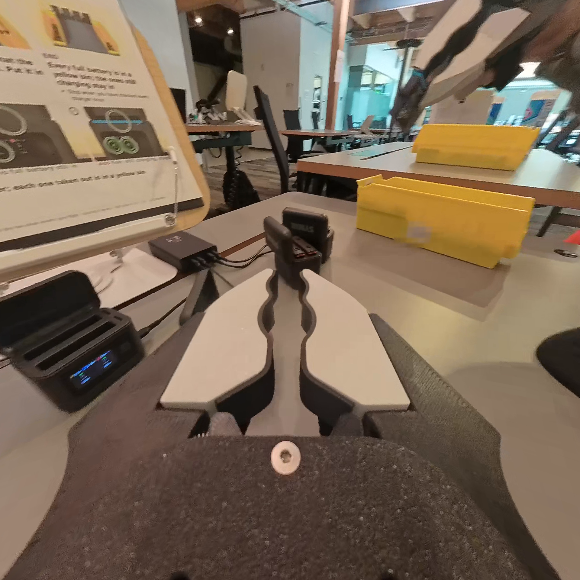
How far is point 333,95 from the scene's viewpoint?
15.052 feet

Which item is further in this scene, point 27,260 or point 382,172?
point 382,172

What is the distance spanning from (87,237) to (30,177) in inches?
2.50

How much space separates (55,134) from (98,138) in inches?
1.30

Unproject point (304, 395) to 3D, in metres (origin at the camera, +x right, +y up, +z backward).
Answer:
(0.005, -0.032, -0.075)

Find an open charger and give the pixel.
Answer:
(298, 248)

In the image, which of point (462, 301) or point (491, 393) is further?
point (462, 301)

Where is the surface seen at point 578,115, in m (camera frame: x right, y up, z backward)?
(0.328, 0.198, -0.276)

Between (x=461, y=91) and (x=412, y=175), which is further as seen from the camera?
(x=412, y=175)

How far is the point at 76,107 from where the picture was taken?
0.235m

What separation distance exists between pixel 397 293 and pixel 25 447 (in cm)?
40.9

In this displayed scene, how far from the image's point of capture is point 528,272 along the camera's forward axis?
0.414 meters

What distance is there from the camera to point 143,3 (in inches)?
133.35

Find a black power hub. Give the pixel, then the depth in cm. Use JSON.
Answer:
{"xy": [185, 251], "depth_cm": 39.1}

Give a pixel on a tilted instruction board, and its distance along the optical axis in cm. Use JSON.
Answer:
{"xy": [78, 125], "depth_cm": 23.6}

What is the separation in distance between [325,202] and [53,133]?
61.6 centimetres

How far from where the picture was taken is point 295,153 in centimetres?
358.4

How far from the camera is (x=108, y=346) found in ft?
0.689

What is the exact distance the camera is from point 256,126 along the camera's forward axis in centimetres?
194.0

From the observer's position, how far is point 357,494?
4.4 cm
